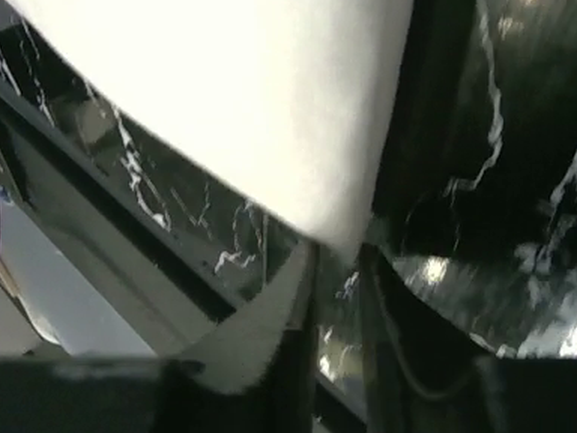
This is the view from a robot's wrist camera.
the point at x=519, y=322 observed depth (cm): 13
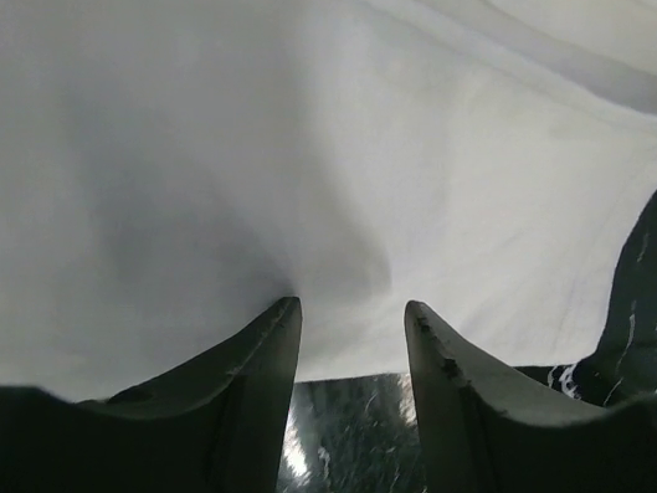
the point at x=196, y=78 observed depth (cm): 12
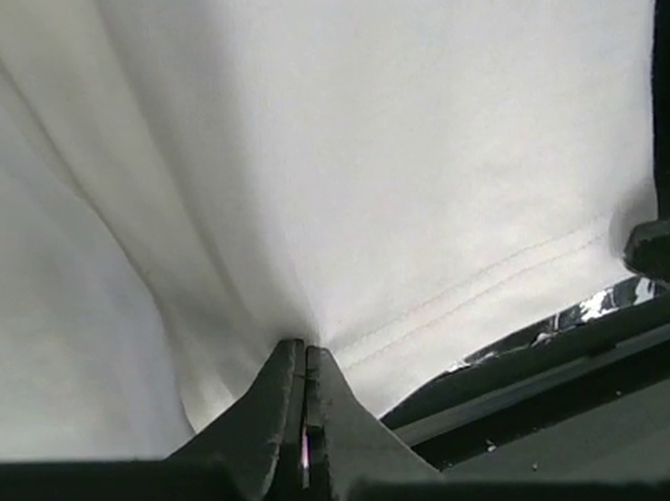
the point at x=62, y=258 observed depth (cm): 12
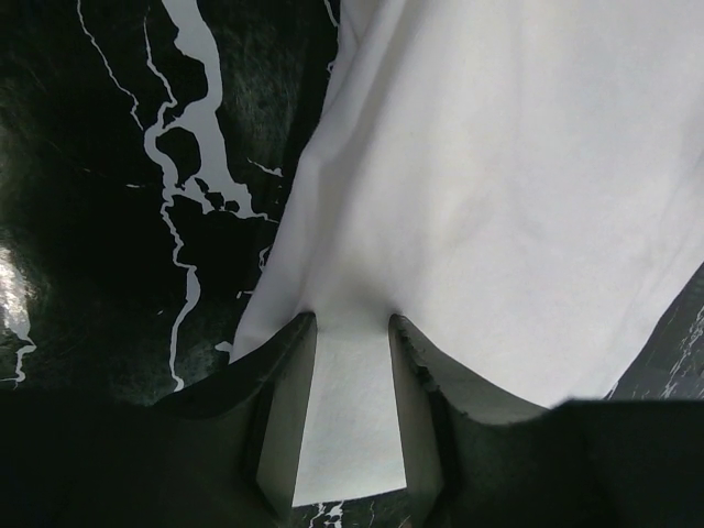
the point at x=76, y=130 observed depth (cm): 10
